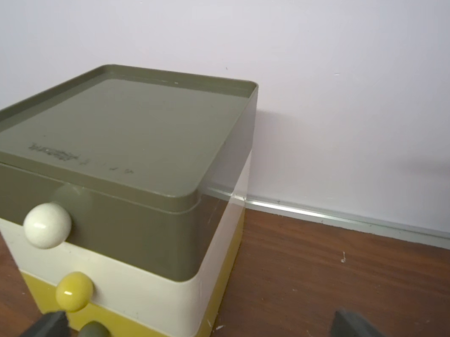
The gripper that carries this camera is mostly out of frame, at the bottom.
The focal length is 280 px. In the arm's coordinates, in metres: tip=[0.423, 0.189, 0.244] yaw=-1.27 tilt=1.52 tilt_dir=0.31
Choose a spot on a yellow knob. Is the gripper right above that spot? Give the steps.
Yellow knob: pixel (75, 288)
Spot straight below the gripper: below the image
Gap right in the image ≈ -0.096 m
Gap up in the image ≈ 0.093 m
Image right, in the arm's axes = (cos(yaw), sin(yaw)) = (cos(-1.27), sin(-1.27)) = (0.296, -0.955)
Image up, in the arm's axes = (-sin(yaw), cos(yaw)) = (0.955, 0.296)
Move = gap right × image right + gap up × image up = -0.096 × (0.296, -0.955) + 0.093 × (0.955, 0.296) = (0.060, 0.119) m
Target = tip + move = (0.423, 0.189) + (0.060, 0.119) = (0.483, 0.308) m
Length of the move = √(0.060² + 0.119²) = 0.133 m
Lined up (within 0.02 m)? 0.133 ≥ 0.02, so no
